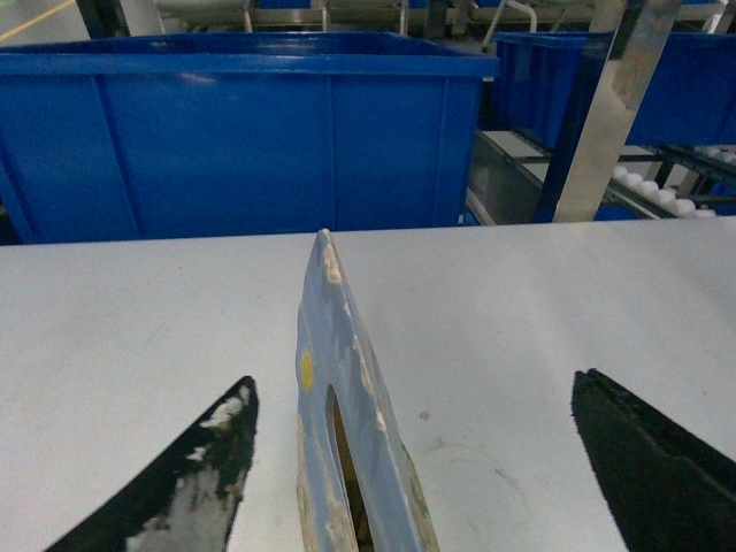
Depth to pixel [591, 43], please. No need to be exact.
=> 0.35 m
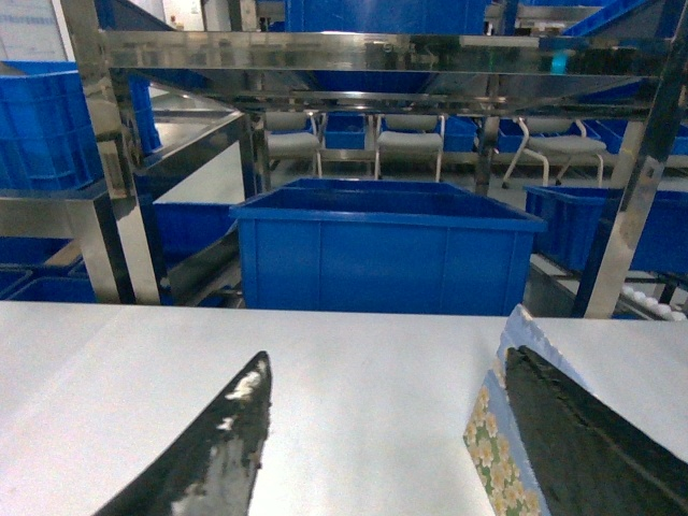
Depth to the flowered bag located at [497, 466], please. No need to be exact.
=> 0.35 m
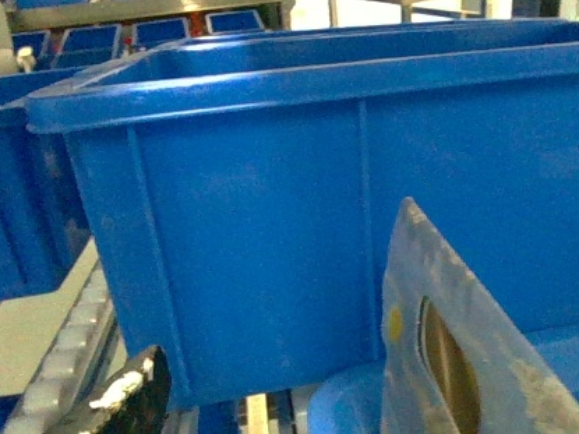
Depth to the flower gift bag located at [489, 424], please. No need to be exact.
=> 0.10 m
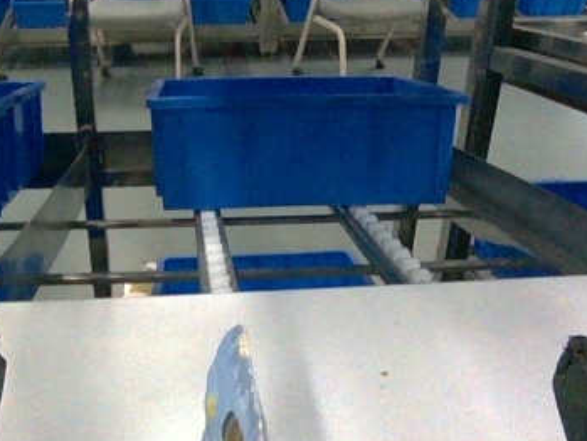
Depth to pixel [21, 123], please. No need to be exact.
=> 1.06 m
